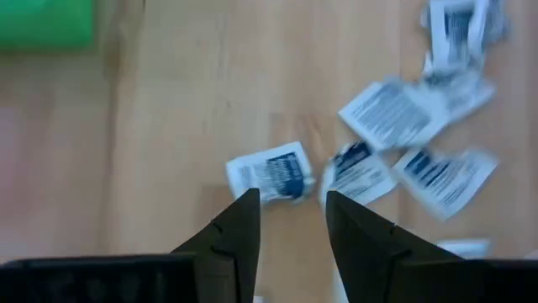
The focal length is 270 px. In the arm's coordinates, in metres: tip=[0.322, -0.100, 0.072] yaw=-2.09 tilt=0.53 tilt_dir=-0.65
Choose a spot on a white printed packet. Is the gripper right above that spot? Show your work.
White printed packet: pixel (395, 116)
Where the gripper would land: (281, 201)
Offset right in the picture ≈ 0.074 m
Offset up in the picture ≈ 0.054 m
Picture right, in the arm's axes = (cos(yaw), sin(yaw)) = (cos(-2.09), sin(-2.09)) = (-0.496, -0.868)
Picture up, in the arm's axes = (-sin(yaw), cos(yaw)) = (0.868, -0.496)
Move = offset right × picture right + offset up × picture up = 0.074 × (-0.496, -0.868) + 0.054 × (0.868, -0.496) = (0.010, -0.091) m
New position = tip + move = (0.322, -0.100) + (0.010, -0.091) = (0.332, -0.191) m
Length of the move = √(0.010² + (-0.091)²) = 0.092 m
Lined up (within 0.02 m)? 0.092 ≥ 0.02, so no
